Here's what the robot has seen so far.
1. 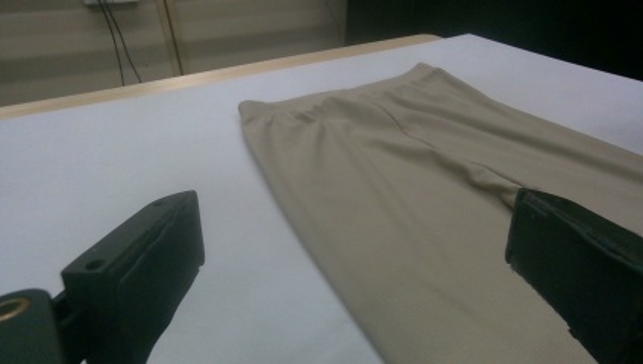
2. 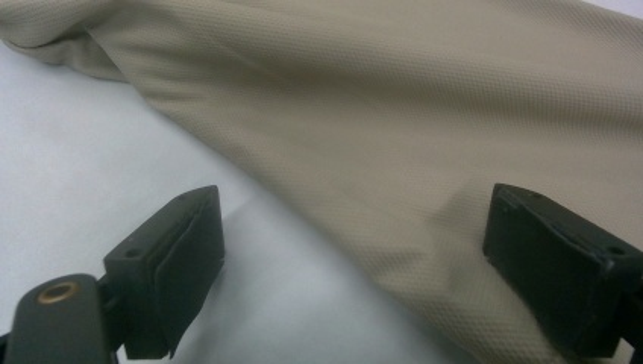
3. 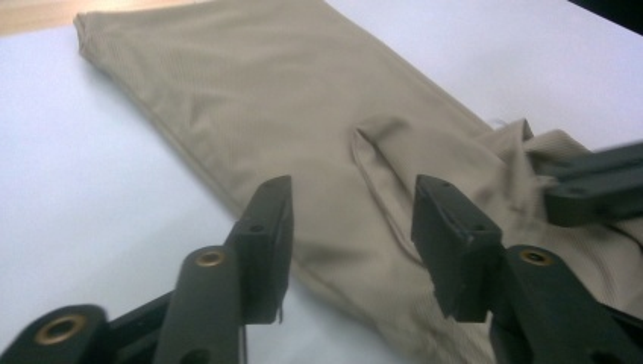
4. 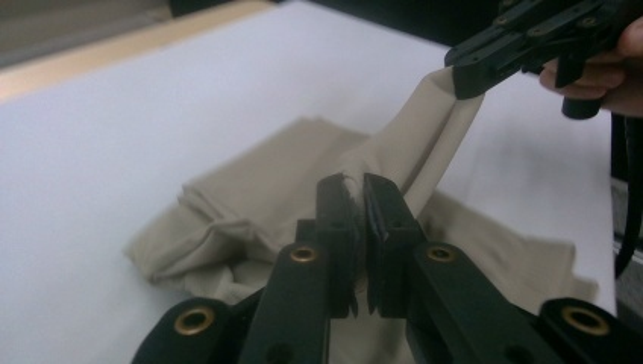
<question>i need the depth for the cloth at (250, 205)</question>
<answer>22.9 cm</answer>
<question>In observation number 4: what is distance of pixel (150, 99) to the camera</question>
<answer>32.5 cm</answer>
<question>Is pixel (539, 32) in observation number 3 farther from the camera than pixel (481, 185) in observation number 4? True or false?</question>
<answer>True</answer>
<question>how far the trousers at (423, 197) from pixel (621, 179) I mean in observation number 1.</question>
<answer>17.6 cm</answer>
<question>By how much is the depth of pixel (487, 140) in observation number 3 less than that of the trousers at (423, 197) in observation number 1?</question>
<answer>4.1 cm</answer>
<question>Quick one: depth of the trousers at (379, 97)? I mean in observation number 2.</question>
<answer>12.0 cm</answer>
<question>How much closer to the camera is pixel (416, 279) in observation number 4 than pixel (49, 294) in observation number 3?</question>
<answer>6.2 cm</answer>
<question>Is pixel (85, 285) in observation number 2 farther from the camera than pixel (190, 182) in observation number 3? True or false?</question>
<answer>False</answer>
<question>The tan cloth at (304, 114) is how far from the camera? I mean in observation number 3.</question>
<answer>20.8 cm</answer>
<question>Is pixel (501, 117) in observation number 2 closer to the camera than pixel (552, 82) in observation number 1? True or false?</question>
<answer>True</answer>
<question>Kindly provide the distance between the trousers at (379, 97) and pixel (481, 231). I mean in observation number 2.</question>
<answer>5.7 cm</answer>
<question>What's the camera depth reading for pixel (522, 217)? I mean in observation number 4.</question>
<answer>26.2 cm</answer>
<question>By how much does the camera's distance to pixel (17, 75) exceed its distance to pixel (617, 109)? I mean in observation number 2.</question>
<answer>3.3 cm</answer>
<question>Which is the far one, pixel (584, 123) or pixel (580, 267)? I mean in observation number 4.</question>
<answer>Pixel (584, 123)</answer>
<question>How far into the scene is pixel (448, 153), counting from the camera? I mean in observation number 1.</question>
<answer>29.2 cm</answer>
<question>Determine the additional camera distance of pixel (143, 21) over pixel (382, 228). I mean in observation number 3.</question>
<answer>8.8 cm</answer>
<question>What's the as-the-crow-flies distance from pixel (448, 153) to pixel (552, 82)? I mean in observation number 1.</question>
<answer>27.7 cm</answer>
